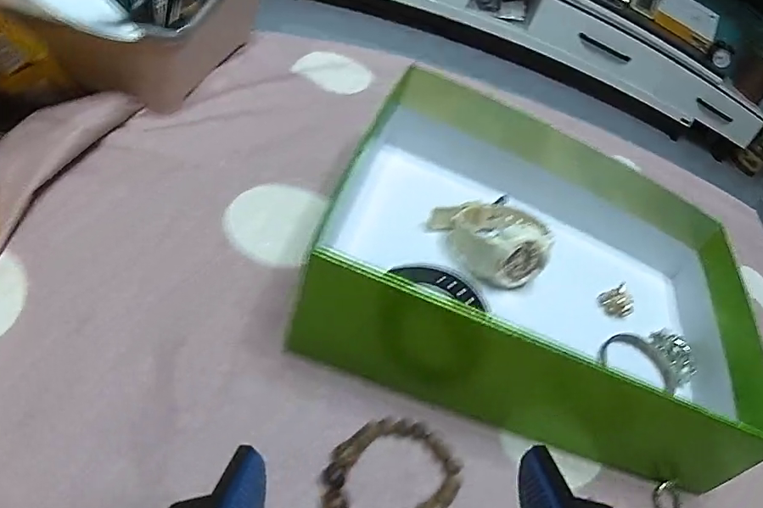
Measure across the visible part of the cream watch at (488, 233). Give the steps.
True size ~ 6.9 cm
Opposite edges: (453, 205), (537, 273)
Apparent size = sqrt((537 - 453)**2 + (273 - 205)**2) = 108 px
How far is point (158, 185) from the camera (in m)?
0.29
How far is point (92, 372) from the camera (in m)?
0.21
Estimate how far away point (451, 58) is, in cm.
158.1
